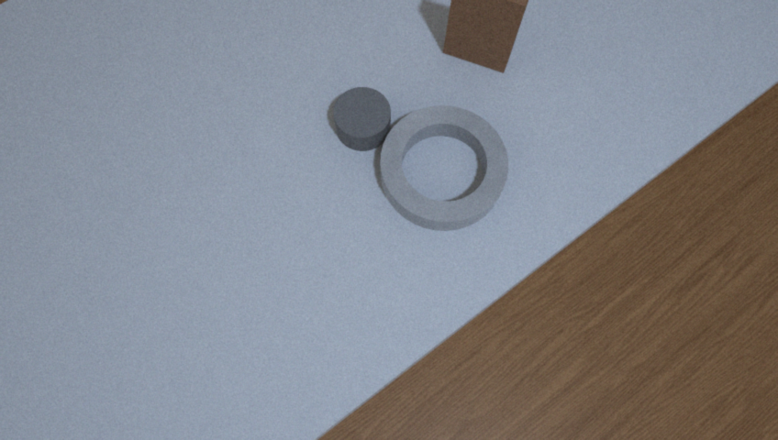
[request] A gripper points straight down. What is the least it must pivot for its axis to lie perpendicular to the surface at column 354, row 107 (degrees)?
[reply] 0
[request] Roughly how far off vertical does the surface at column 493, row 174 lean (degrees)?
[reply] 90
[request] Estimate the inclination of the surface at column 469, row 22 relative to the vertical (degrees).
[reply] 0
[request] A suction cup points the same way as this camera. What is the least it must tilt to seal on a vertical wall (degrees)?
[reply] 70
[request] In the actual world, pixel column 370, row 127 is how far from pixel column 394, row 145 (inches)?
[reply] 1.1
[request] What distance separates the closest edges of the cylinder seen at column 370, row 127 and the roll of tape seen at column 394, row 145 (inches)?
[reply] 0.2
